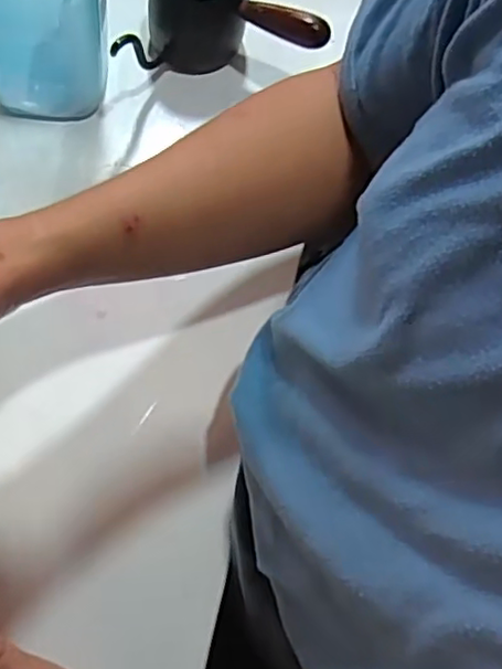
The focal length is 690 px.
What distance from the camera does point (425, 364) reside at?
9.52 inches

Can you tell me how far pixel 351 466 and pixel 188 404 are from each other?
18.7 centimetres

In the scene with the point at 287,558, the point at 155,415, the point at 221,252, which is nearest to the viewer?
the point at 287,558

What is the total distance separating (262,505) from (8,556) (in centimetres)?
16.3

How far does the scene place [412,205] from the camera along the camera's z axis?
0.824ft

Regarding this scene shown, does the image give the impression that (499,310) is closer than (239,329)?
Yes

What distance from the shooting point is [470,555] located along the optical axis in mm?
227

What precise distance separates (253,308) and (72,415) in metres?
0.142

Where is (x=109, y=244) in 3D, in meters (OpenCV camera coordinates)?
(-0.070, -0.045, 0.331)

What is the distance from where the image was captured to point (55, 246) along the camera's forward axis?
0.309m

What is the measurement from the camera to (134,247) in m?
0.343

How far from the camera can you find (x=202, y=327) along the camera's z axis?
1.557 feet

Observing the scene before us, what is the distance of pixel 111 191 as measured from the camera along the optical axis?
341 millimetres

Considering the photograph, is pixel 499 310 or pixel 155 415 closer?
pixel 499 310

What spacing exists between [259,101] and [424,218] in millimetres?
174

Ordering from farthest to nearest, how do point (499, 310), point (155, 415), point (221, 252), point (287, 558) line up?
point (155, 415) > point (221, 252) > point (287, 558) > point (499, 310)

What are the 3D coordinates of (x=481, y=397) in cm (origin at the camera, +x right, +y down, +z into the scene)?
(6.6, 1.7, 22.1)

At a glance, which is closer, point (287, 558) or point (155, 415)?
point (287, 558)

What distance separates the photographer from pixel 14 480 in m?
0.422

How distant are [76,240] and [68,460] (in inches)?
6.82

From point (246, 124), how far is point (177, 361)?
17.1 centimetres

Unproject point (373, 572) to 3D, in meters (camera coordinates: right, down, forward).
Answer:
(0.041, 0.082, 0.270)

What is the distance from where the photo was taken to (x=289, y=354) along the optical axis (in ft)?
1.140
